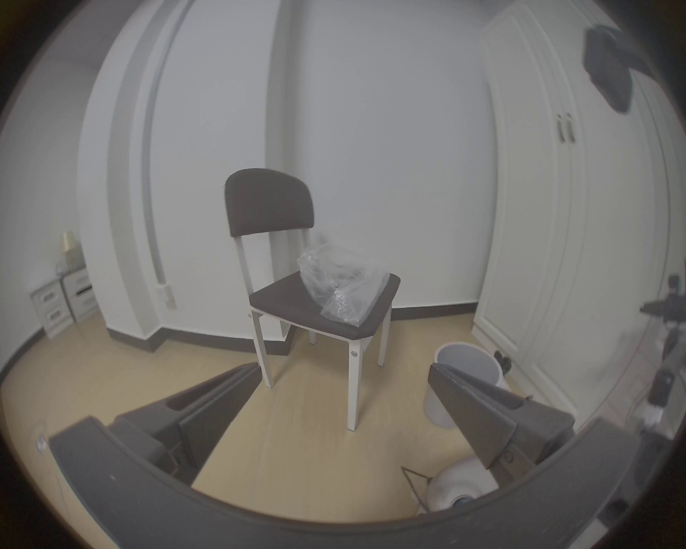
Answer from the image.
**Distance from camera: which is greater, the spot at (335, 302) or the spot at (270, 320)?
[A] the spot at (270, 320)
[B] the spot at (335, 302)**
A

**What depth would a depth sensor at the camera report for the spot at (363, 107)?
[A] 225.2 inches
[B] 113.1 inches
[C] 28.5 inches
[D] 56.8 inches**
C

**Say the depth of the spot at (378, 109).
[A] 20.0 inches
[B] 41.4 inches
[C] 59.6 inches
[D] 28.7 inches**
D

